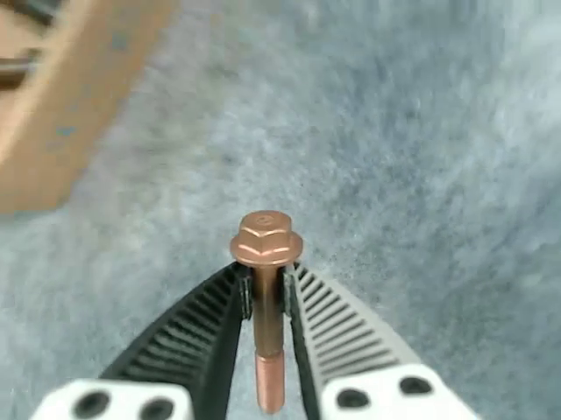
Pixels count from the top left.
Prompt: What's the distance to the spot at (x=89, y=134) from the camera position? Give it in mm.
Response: 186

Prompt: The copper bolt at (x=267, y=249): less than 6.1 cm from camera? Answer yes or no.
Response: No.

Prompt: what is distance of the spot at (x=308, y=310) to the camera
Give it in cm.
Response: 10.0

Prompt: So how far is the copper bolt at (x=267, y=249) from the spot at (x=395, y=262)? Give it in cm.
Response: 9.0

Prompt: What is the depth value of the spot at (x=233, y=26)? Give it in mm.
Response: 179

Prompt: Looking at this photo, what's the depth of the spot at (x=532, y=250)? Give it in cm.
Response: 17.2

